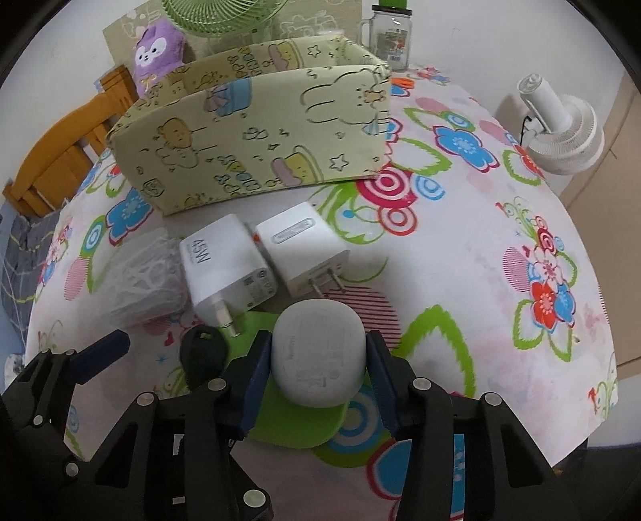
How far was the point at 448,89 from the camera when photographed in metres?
0.293

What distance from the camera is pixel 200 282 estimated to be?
12.1 centimetres

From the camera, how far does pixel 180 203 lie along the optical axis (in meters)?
0.175

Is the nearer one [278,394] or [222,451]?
[222,451]

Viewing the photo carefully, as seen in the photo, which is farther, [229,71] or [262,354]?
[229,71]

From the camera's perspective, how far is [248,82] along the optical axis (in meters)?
0.100

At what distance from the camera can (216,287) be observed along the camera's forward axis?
117mm

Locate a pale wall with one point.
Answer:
(460,24)

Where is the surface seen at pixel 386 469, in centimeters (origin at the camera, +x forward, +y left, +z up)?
(10.0, -3.7, -10.7)

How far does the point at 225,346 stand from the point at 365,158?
15.4cm

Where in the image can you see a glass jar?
(390, 38)

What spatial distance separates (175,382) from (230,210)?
0.134 metres

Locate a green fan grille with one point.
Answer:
[220,15]

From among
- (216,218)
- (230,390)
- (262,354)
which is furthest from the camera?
(216,218)

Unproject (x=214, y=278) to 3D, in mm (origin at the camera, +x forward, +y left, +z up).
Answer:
(120, 54, -2)

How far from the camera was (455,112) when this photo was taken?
0.819ft

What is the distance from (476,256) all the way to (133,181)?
0.861 feet

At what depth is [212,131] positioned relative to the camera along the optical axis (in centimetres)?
12.1

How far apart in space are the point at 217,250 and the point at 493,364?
0.182 meters

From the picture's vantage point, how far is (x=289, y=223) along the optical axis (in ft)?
0.469
